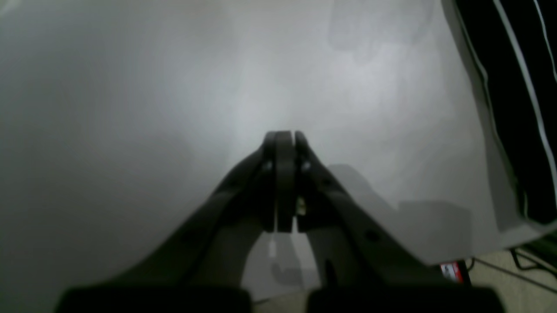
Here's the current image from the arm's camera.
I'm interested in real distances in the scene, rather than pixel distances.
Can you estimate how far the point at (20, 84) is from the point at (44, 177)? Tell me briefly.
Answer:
Estimated: 4.0 in.
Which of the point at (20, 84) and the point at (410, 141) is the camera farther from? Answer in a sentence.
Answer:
The point at (20, 84), it's more distant.
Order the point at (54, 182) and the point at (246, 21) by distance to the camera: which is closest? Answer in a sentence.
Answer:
I'd say the point at (246, 21).
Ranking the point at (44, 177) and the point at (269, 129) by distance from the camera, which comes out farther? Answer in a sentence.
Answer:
The point at (44, 177) is the more distant one.
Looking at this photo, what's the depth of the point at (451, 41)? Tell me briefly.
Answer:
Close to 6.4 in.
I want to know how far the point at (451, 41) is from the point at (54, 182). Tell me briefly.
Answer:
Roughly 14.5 in.
